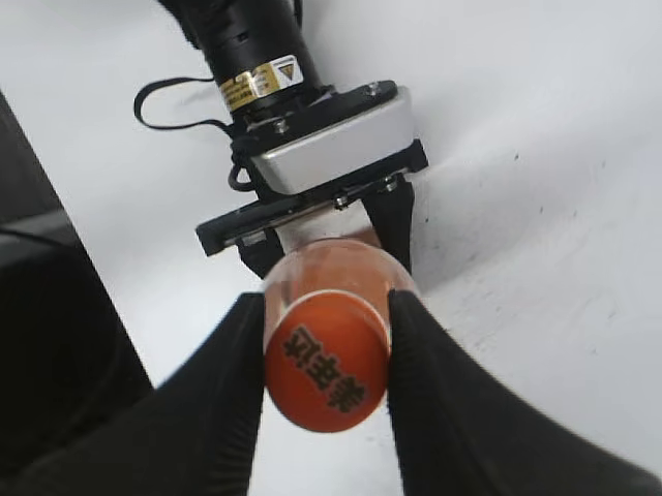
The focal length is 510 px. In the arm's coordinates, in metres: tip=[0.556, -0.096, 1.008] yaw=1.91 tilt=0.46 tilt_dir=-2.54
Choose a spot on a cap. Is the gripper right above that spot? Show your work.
Cap: pixel (326, 374)
Spot straight below the gripper: (328, 335)
Gap right in the image ≈ 0.001 m
Gap up in the image ≈ -0.006 m
Image right, in the arm's axes = (cos(yaw), sin(yaw)) = (cos(1.91), sin(1.91)) = (-0.333, 0.943)
Image up, in the arm's axes = (-sin(yaw), cos(yaw)) = (-0.943, -0.333)
Move = gap right × image right + gap up × image up = 0.001 × (-0.333, 0.943) + (-0.006) × (-0.943, -0.333) = (0.005, 0.003) m
New position = tip + move = (0.556, -0.096) + (0.005, 0.003) = (0.561, -0.093) m
Distance to move = √(0.005² + 0.003²) = 0.006 m
Lined up (within 0.02 m)? 0.006 < 0.02, so yes
